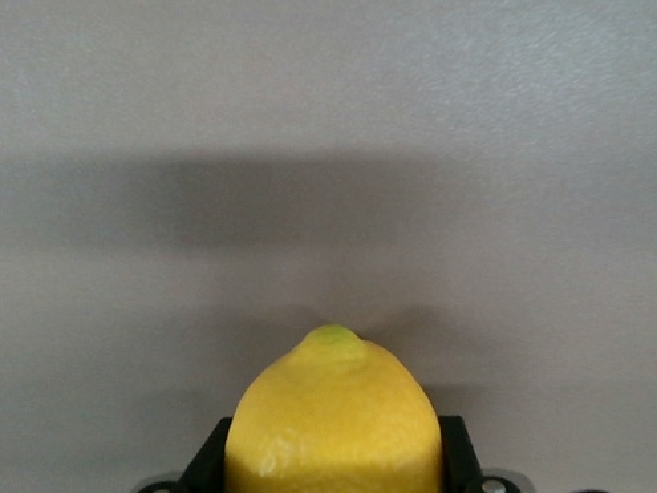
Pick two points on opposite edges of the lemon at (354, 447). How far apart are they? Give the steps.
Real size ~ 5.6 cm
Edge pixels: (226, 447), (441, 447)
Apparent size = 441 - 226 = 215 px
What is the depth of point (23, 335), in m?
0.17
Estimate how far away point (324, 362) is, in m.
0.14
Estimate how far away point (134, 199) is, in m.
0.16
